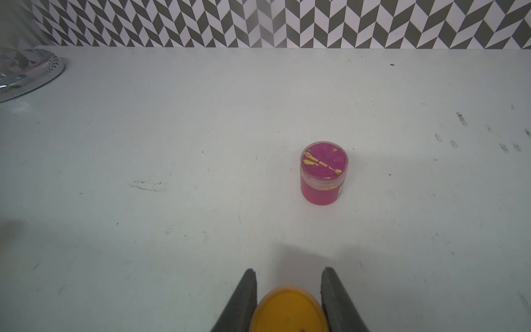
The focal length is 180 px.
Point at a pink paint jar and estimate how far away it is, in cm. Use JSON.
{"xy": [323, 157], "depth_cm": 13.6}
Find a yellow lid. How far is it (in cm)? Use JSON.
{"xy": [288, 310], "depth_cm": 8.2}
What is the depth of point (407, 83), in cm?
26.6
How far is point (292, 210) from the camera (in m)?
0.15
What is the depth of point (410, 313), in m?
0.11
